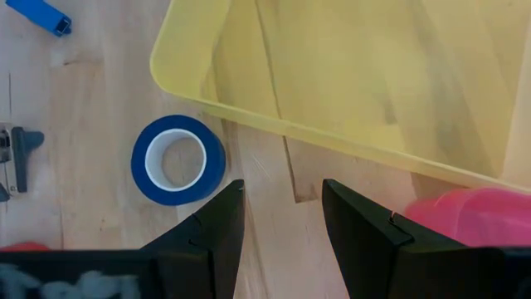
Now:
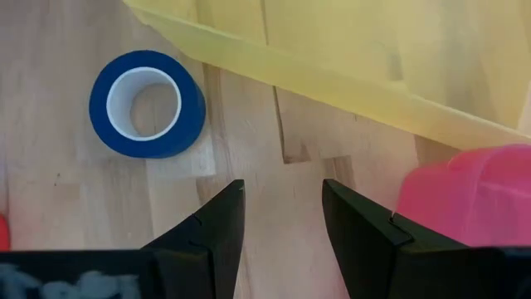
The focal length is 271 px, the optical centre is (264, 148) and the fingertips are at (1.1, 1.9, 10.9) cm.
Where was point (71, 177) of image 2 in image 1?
[114, 222]
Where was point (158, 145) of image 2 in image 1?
[187, 194]
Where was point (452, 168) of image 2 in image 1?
[441, 204]
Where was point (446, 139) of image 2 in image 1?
[440, 177]
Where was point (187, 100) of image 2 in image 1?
[211, 155]
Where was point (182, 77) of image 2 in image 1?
[206, 135]
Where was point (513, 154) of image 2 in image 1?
[491, 194]
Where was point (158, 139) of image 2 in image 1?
[188, 189]
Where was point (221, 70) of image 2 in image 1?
[237, 124]
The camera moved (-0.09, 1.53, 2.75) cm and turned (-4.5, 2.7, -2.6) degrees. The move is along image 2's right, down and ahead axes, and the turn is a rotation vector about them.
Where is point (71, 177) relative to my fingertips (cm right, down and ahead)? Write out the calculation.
Same point in image 1: (114, 222)
Lens distortion: small
With the camera's turn undone = (114, 222) rotated by (4.5, -2.7, 2.6) degrees = (97, 194)
Disparity in x = 97 − 71 = 26 px
Pixels from centre = 97 − 264 = -167 px
Depth = (focal length × move right − pixels from centre × move ahead) ÷ disparity = (271 × (-0.09) − (-167) × 2.75) ÷ 26 = (-24.39 − (-459.25)) ÷ 26 = 434.86 ÷ 26 = 16.7 cm
Right of the camera ≈ -12.0 cm
Down from the camera ≈ 1.9 cm
From the fingertips = (right, down, depth) − fingertips = (-12.0, 1.9, 16.7) − (1.1, 1.9, 10.9) = (-13.1, 0.0, 5.8) cm
If I closed now, would that point be between the fingertips? no
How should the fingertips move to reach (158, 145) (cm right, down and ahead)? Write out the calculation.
Same point in image 1: (187, 194)
Lens distortion: small
With the camera's turn undone = (187, 194) rotated by (4.5, -2.7, 2.6) degrees = (172, 169)
Disparity in y = 169 − 145 = 24 px
Pixels from centre = 169 − 148 = 21 px
Depth = (focal length × move down − pixels from centre × move ahead) ÷ disparity = (271 × 1.53 − 21 × 2.75) ÷ 24 = (414.63 − 57.75) ÷ 24 = 356.88 ÷ 24 = 14.9 cm
Right of the camera = (x − centre x) × depth ÷ focal length = (158 − 264) × 14.9 ÷ 271 = -5.8 cm
Down from the camera = (y − centre y) × depth ÷ focal length = (145 − 148) × 14.9 ÷ 271 = -0.2 cm
From the fingertips = (right, down, depth) − fingertips = (-5.8, -0.2, 14.9) − (1.1, 1.9, 10.9) = (-6.9, -2.1, 4.0) cm
If I closed now, would that point be between the fingertips? no
